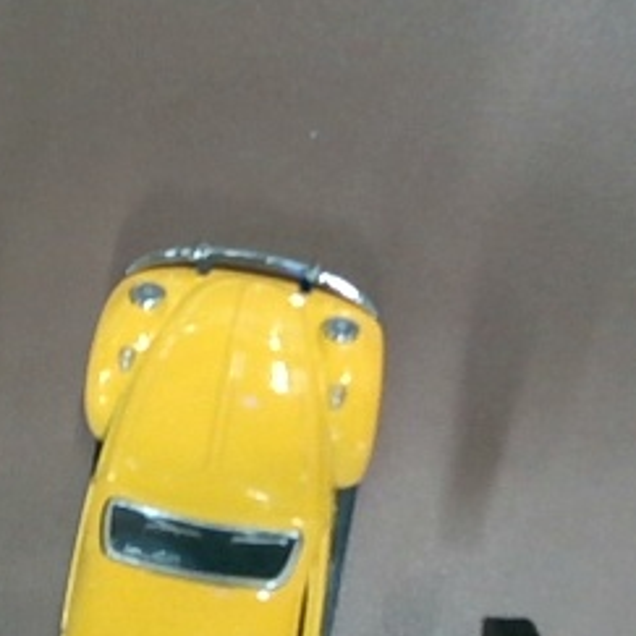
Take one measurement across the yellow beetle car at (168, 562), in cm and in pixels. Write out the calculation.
Real size ≈ 4.1 cm
Endpoints: (78, 545), (335, 594)
Size in the image = √((335 − 78)² + (594 − 545)²) = 262 px
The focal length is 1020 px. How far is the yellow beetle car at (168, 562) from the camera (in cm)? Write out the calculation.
Distance = focal length × real size / size in the image = 1020 × 4.1 / 262 = 16.0 cm
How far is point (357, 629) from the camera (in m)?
0.184
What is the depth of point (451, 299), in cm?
17.5
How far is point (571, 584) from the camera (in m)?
0.179
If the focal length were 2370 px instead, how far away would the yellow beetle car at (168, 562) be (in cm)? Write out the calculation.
Distance = focal length × real size / size in the image = 2370 × 4.1 / 262 = 37.1 cm
